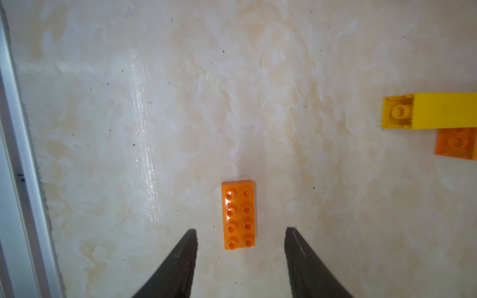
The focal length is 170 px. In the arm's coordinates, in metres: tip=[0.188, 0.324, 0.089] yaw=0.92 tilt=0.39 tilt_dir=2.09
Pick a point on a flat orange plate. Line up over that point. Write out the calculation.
Flat orange plate: at (238, 214)
Spot straight below the gripper: (229, 193)
Offset right in the picture ~ 0.009 m
Offset up in the picture ~ -0.022 m
Picture right, in the arm's axes = (cos(yaw), sin(yaw)) = (cos(0.92), sin(0.92)) = (0.606, 0.796)
Picture up, in the arm's axes = (-sin(yaw), cos(yaw)) = (-0.796, 0.606)
Move = offset right * picture right + offset up * picture up = 0.009 * (0.606, 0.796) + (-0.022) * (-0.796, 0.606) = (0.023, -0.006) m
Target = tip + move = (0.188, 0.324) + (0.023, -0.006) = (0.211, 0.318) m
Length of the move = sqrt(0.023**2 + (-0.006)**2) = 0.024 m
Lined up to begin with (within 0.02 m)? 0.024 >= 0.02, so no
